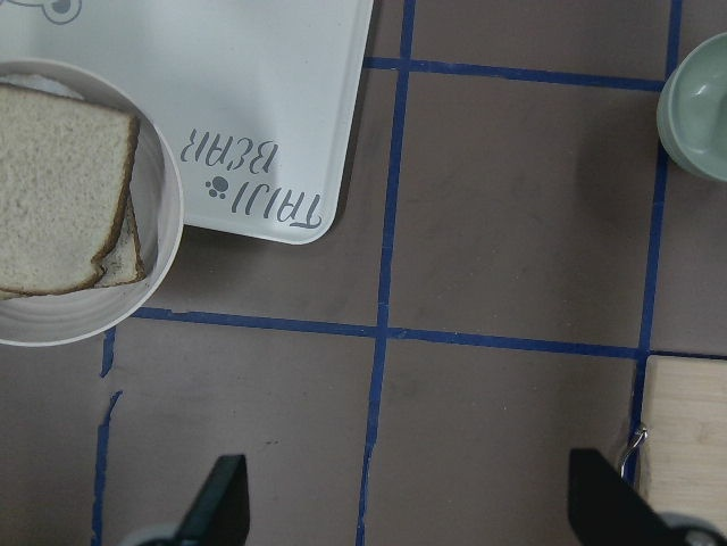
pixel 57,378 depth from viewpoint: 475 millimetres
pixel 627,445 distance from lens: 479 millimetres
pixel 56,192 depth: 344 millimetres
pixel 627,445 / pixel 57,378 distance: 519 millimetres
